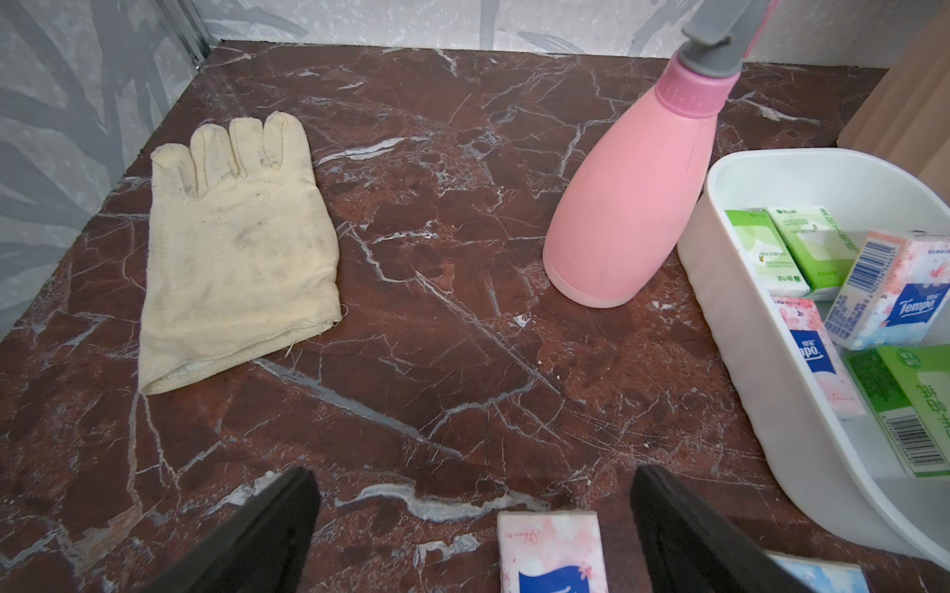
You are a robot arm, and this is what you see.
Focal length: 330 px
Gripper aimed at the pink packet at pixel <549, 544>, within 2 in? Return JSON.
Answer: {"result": false}
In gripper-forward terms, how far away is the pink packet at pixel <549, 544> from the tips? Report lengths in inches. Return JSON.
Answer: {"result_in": 1.2}
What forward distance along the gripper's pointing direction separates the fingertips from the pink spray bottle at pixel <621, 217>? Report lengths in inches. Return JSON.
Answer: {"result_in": 5.0}
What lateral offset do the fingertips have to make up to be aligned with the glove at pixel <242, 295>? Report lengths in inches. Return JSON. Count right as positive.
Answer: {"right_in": -6.8}
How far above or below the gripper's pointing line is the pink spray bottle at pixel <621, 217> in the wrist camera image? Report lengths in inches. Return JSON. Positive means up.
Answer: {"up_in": 1.5}
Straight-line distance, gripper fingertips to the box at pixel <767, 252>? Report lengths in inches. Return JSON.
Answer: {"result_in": 10.9}
